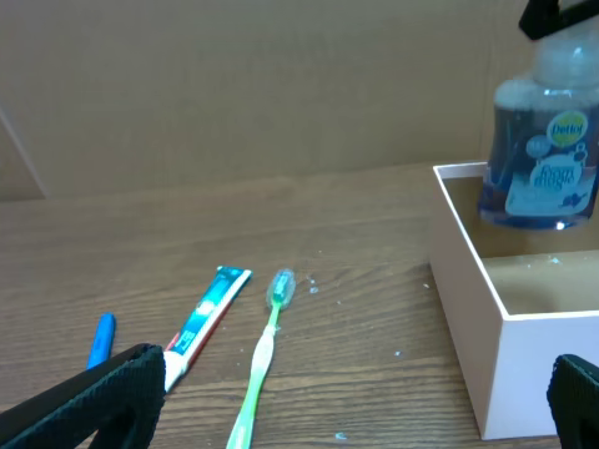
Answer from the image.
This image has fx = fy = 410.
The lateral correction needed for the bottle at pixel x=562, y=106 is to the right.
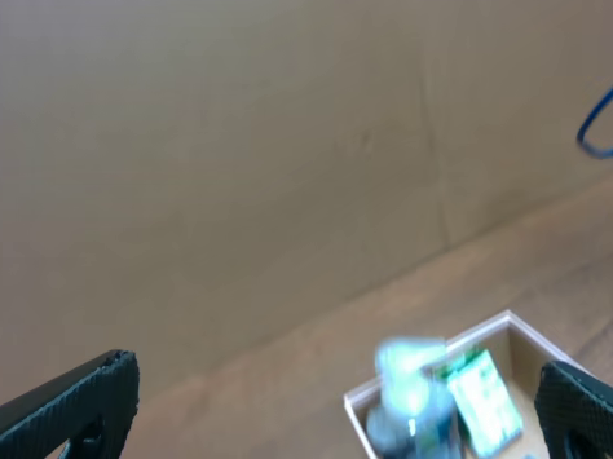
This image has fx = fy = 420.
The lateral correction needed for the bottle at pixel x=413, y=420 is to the right.
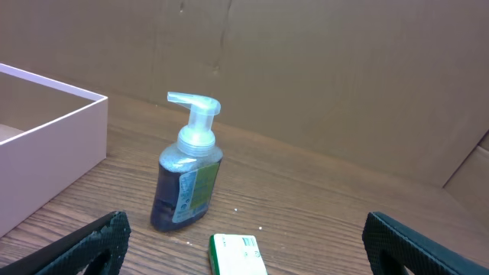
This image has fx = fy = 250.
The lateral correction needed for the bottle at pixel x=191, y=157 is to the left.
